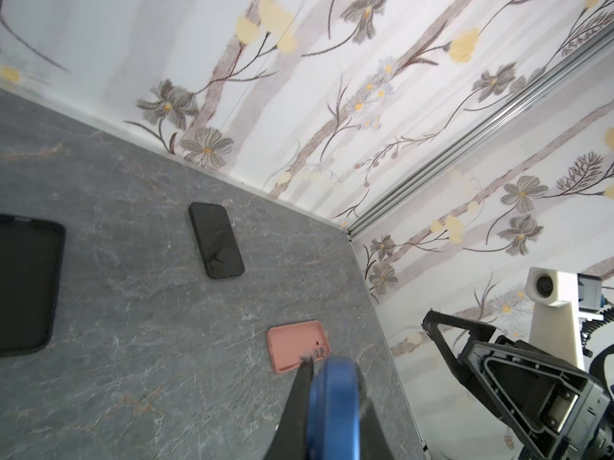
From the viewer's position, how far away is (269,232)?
645 mm

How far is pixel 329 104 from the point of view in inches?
23.56

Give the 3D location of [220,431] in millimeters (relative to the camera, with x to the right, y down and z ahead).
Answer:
(-113, 252, 358)

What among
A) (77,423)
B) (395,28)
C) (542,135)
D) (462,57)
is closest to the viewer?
(77,423)

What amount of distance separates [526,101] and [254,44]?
0.760 m

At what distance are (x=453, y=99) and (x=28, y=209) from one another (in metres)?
0.863

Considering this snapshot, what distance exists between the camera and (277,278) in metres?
0.582

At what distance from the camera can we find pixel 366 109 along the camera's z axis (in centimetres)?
63.4

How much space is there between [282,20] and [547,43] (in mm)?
672

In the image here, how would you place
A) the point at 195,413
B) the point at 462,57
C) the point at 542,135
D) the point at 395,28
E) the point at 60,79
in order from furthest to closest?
the point at 542,135, the point at 462,57, the point at 395,28, the point at 60,79, the point at 195,413

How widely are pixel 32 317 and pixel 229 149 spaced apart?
1.410 feet

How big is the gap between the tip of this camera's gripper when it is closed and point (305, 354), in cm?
46.3

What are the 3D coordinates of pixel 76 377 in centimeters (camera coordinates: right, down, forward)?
(-24.3, 14.7, 30.1)

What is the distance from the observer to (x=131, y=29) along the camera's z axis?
422mm

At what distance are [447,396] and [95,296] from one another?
81.1 cm

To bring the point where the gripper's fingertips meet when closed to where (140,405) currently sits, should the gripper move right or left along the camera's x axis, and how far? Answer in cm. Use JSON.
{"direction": "left", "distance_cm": 20.0}

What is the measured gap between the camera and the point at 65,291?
33.3 centimetres

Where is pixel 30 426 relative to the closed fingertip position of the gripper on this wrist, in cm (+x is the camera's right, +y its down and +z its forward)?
(-26.1, 11.9, 17.1)

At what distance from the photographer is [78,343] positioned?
0.316m

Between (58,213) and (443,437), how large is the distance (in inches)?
36.61

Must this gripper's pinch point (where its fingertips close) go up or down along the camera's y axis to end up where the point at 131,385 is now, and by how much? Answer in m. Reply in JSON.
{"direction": "down", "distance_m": 0.121}

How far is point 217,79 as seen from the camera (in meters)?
0.505

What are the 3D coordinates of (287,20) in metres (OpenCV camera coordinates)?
(-0.032, -0.347, 0.456)

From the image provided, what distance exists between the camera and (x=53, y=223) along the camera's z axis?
0.353m

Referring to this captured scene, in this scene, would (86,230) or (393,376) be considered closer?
(86,230)

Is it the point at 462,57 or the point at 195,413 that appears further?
the point at 462,57

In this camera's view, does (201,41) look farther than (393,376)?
No
